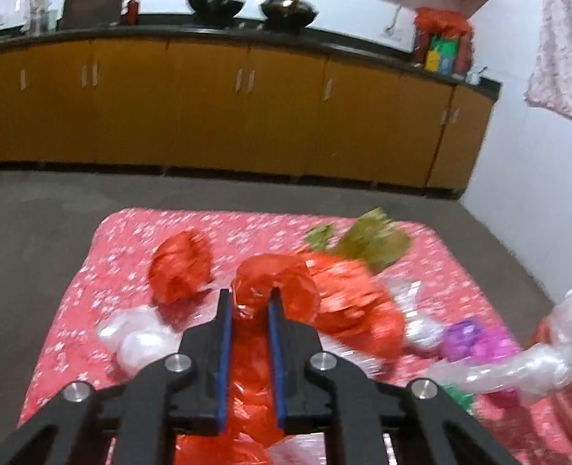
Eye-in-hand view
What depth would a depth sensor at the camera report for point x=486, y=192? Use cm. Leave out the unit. 182.0
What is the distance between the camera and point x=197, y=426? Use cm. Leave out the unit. 6.3
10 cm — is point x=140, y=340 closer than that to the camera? no
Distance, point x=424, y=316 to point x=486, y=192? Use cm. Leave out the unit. 190.2
